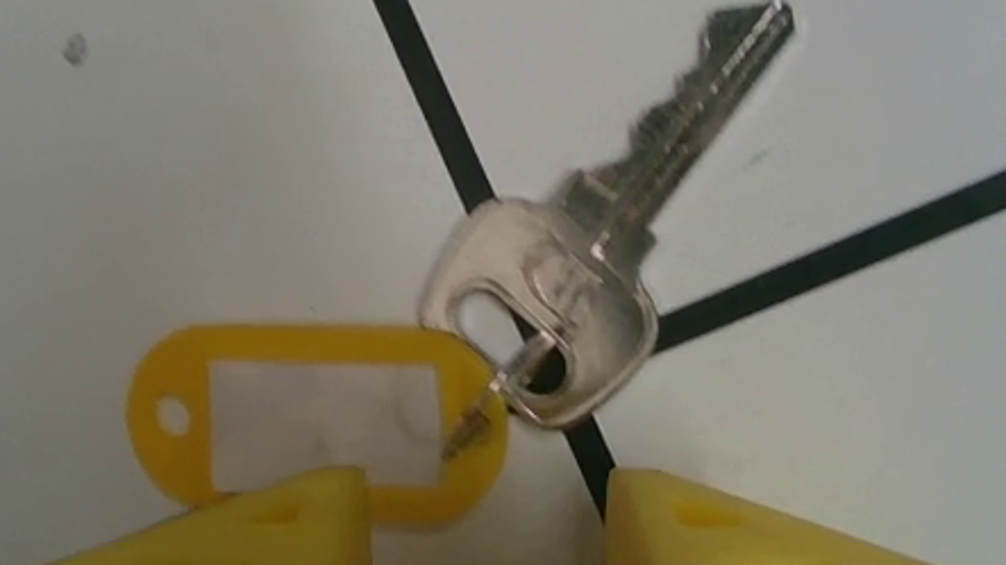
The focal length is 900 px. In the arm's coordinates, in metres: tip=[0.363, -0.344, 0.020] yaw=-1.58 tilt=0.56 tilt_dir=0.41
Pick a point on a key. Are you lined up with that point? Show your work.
Key: at (596, 275)
Spot straight below the gripper: (507, 486)
Offset right in the image ≈ 0.010 m
Offset up in the image ≈ 0.024 m
Image right, in the arm's axes = (cos(yaw), sin(yaw)) = (cos(-1.58), sin(-1.58)) = (-0.009, -1.000)
Image up, in the arm's axes = (-sin(yaw), cos(yaw)) = (1.000, -0.009)
Move = offset right * image right + offset up * image up = 0.010 * (-0.009, -1.000) + 0.024 * (1.000, -0.009) = (0.024, -0.010) m
Goal = tip + move = (0.363, -0.344) + (0.024, -0.010) = (0.387, -0.354) m
Distance to move = sqrt(0.024^2 + (-0.010)^2) = 0.026 m
Lined up (within 0.02 m)? 0.026 >= 0.02, so no
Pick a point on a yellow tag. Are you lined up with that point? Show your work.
Yellow tag: at (321, 418)
Spot straight below the gripper: (507, 486)
Offset right in the image ≈ -0.023 m
Offset up in the image ≈ 0.007 m
Image right, in the arm's axes = (cos(yaw), sin(yaw)) = (cos(-1.58), sin(-1.58)) = (-0.009, -1.000)
Image up, in the arm's axes = (-sin(yaw), cos(yaw)) = (1.000, -0.009)
Move = offset right * image right + offset up * image up = -0.023 * (-0.009, -1.000) + 0.007 * (1.000, -0.009) = (0.007, 0.023) m
Goal = tip + move = (0.363, -0.344) + (0.007, 0.023) = (0.370, -0.321) m
Distance to move = sqrt(0.007^2 + 0.023^2) = 0.024 m
Lined up (within 0.02 m)? 0.024 >= 0.02, so no
